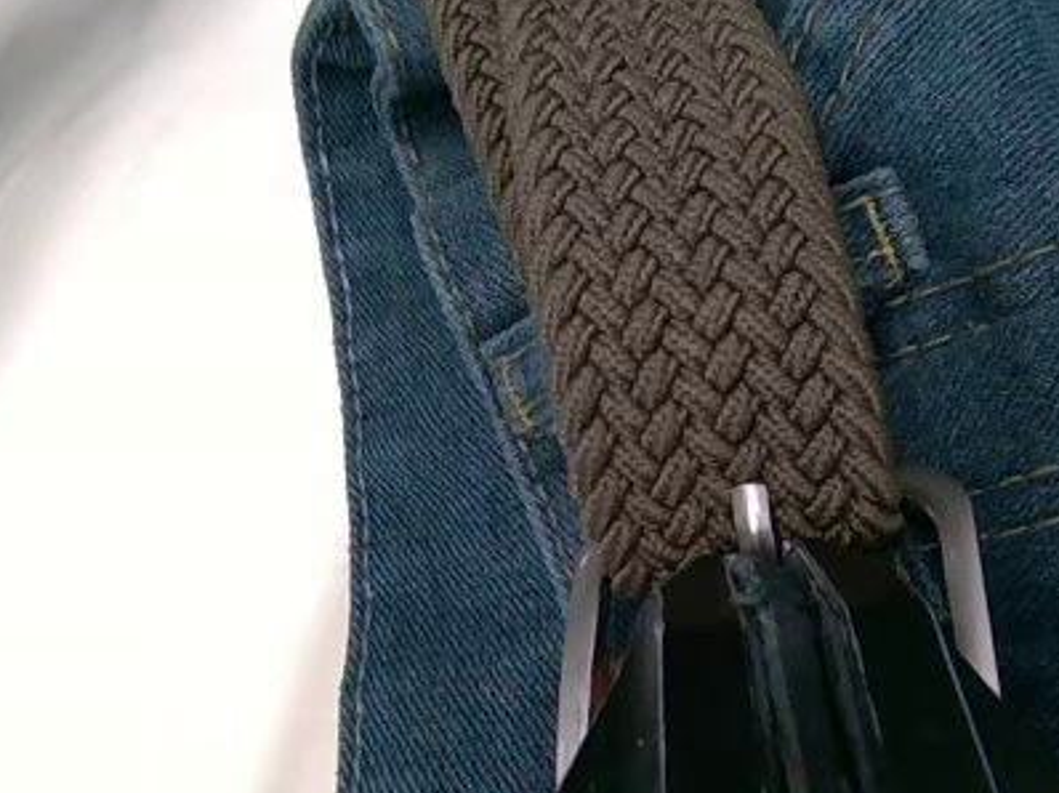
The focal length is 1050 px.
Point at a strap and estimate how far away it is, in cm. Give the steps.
Pixel: (626, 89)
Endpoints: (514, 255), (820, 155)
Apparent size = sqrt((820 - 514)^2 + (255 - 155)^2) = 322 px
Actual size ≈ 3.2 cm
Distance from the camera = focal length * actual size / apparent size = 1050 * 3.2 / 322 = 10.4 cm
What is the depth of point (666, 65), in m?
0.108
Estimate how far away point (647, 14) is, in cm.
11.2
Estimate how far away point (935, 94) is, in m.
0.113
